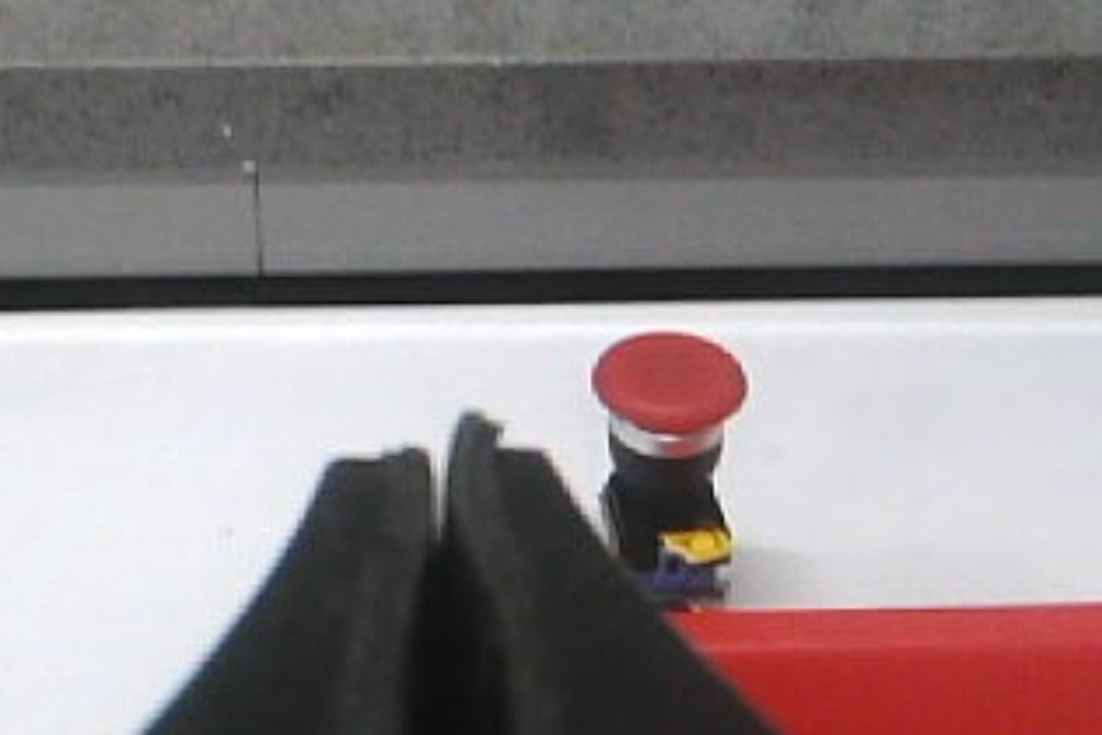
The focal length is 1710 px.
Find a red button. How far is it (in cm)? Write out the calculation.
Pixel: (666, 383)
Endpoints: (592, 383), (746, 383)
Apparent size = 746 - 592 = 154 px
Actual size ≈ 3.8 cm
Depth = focal length × actual size / apparent size = 1710 × 3.8 / 154 = 42.2 cm
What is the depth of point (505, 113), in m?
0.560
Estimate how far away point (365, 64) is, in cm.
55.2
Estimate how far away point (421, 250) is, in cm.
59.9
